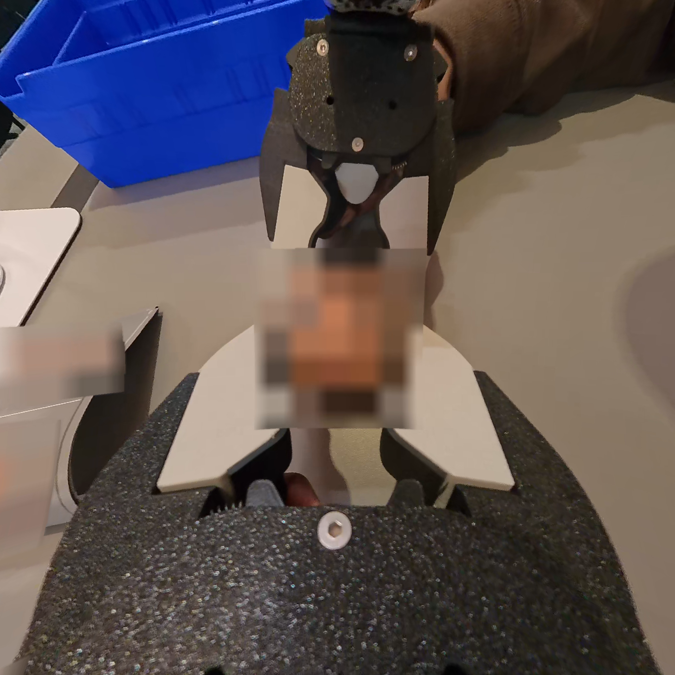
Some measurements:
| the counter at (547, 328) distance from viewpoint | 7 inches |
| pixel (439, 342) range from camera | 4 inches |
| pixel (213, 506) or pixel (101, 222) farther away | pixel (101, 222) |
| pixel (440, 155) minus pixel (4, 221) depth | -7 inches |
